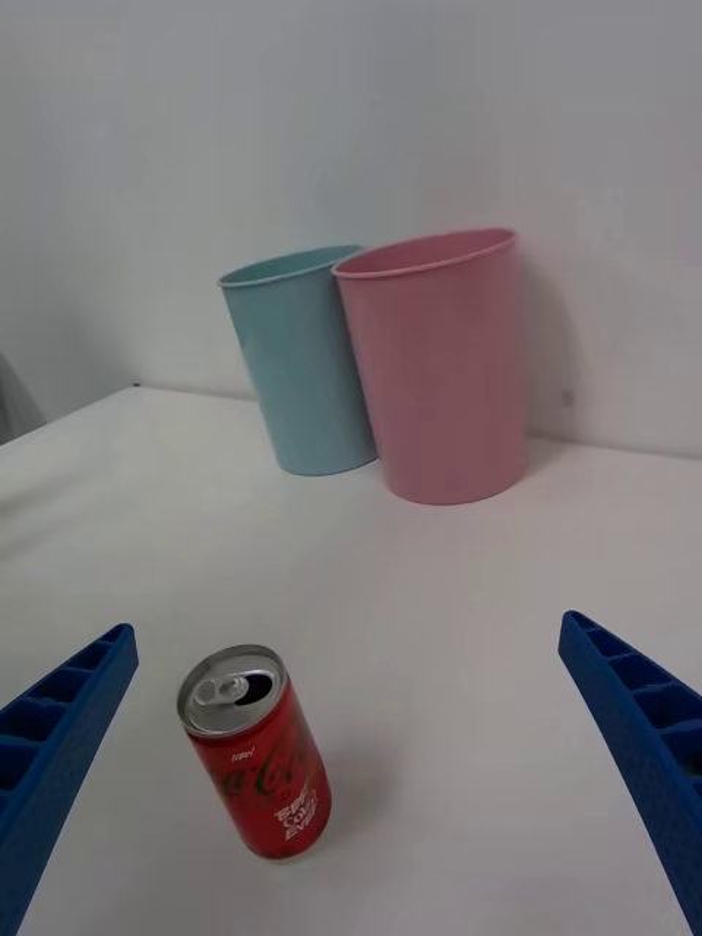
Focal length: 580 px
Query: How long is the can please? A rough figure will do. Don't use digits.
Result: One hundred eleven millimetres
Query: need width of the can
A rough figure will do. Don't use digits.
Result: Fifty-two millimetres
